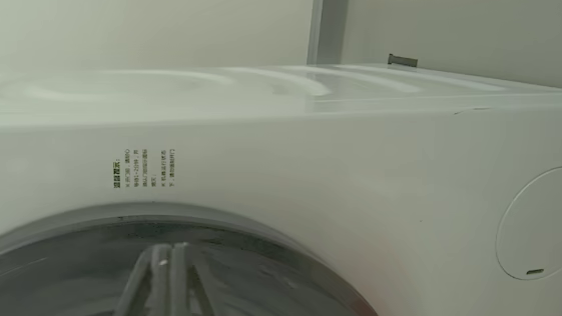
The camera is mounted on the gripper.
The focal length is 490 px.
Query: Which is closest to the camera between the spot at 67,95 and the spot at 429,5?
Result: The spot at 67,95
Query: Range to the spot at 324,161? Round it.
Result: Approx. 41 cm
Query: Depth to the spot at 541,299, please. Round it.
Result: Approx. 51 cm
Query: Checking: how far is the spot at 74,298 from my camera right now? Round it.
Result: Approx. 35 cm
